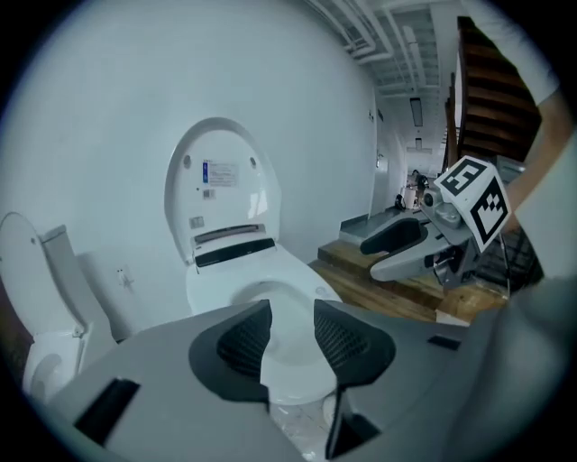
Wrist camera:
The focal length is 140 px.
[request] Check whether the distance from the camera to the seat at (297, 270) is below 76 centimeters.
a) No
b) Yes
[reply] b)
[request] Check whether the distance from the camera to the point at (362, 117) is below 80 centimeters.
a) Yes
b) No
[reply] b)
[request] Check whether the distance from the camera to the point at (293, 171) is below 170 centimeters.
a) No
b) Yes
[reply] b)
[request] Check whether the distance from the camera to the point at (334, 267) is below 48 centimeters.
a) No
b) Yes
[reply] a)
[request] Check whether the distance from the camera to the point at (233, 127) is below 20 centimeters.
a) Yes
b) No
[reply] b)
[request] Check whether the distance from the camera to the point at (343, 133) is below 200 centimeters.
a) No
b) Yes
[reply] b)
